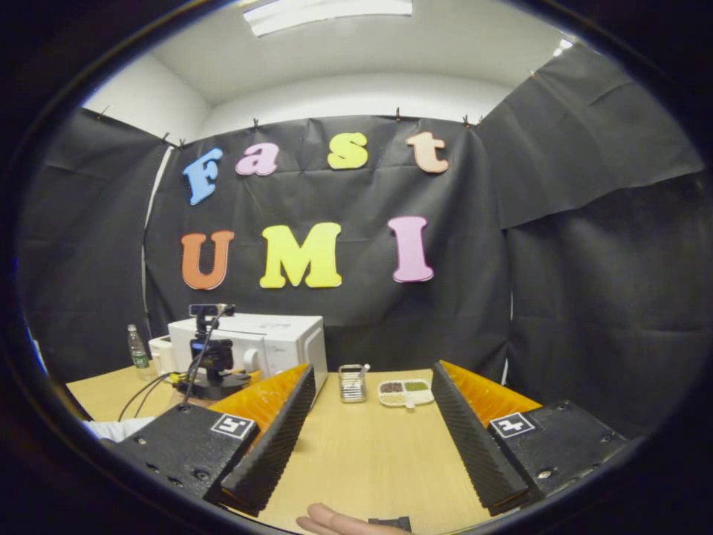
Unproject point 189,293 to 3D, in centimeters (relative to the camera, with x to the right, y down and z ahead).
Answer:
(-83.1, 13.7, 96.2)

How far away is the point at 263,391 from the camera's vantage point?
0.339 feet

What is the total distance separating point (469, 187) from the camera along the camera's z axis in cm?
98.3

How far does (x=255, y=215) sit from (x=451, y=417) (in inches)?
45.27

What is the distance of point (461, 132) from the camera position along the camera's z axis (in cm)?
103.2

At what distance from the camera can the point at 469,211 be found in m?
0.972

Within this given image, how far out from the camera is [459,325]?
3.005ft

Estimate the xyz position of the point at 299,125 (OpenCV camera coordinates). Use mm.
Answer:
(-329, -904, 1088)

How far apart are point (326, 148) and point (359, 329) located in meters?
0.999

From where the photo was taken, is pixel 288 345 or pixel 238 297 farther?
pixel 238 297

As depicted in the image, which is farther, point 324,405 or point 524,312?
point 524,312

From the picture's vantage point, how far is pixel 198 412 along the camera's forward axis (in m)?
0.065

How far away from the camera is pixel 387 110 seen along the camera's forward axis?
3.720 ft

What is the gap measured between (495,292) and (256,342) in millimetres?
931

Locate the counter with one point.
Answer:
[362,461]

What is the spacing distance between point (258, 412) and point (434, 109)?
170.0 centimetres

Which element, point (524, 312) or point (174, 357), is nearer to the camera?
point (174, 357)

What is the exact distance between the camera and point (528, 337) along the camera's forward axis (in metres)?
0.740
